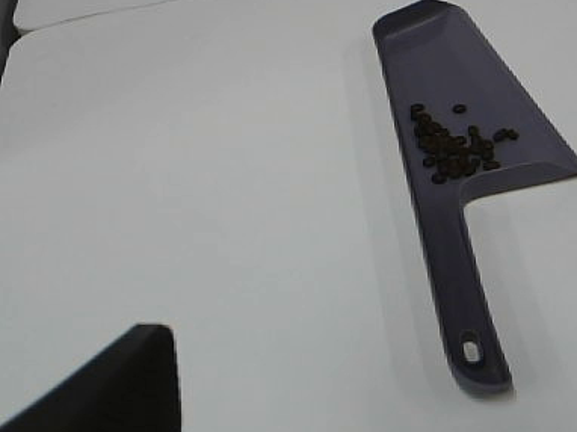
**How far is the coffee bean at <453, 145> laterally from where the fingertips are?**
Right by 2 inches.

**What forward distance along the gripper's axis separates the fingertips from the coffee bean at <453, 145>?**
Roughly 15 inches.

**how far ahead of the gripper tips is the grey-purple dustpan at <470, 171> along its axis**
Roughly 14 inches.

